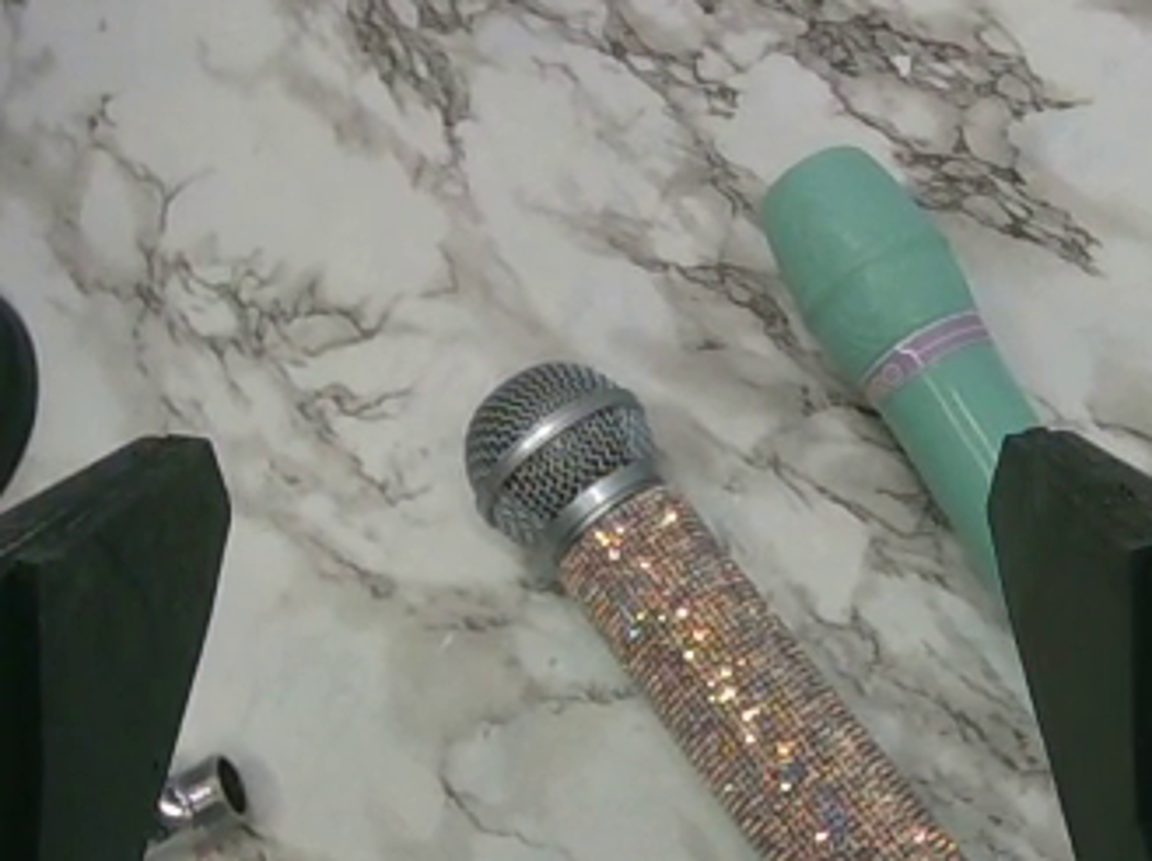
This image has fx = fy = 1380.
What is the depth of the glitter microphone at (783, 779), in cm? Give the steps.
Real span ≈ 3.7 cm
Opposite edges: (733, 817), (859, 723)
Span in pixels = √((859 − 733)² + (817 − 723)²) = 157 px
Depth = focal length × real span / span in pixels = 1380 × 3.7 / 157 = 32.5 cm
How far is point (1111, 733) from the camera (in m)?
0.114
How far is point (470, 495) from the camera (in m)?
0.400
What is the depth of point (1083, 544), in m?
0.122
